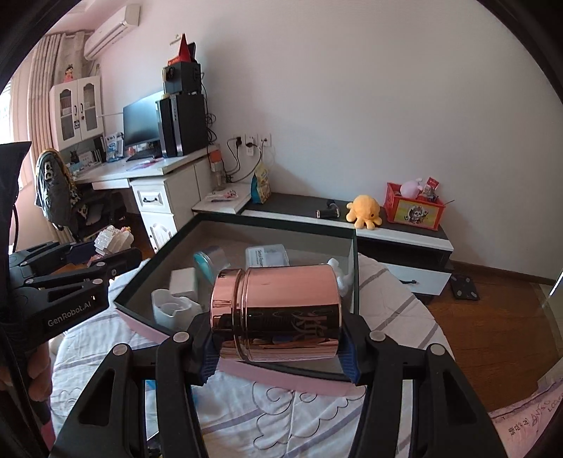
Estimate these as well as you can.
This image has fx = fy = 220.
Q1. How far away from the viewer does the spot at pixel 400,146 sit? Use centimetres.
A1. I'd estimate 103.0 cm.

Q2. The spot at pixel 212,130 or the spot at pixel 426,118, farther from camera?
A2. The spot at pixel 212,130, it's more distant.

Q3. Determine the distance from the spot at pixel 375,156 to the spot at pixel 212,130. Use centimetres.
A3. Around 106.2 cm.

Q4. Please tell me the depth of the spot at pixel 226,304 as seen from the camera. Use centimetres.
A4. That's 8.7 cm.

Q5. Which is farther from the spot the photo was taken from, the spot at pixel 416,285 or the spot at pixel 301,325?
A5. The spot at pixel 416,285 is farther.

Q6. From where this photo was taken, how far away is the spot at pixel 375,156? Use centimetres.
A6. It's about 111.1 cm away.

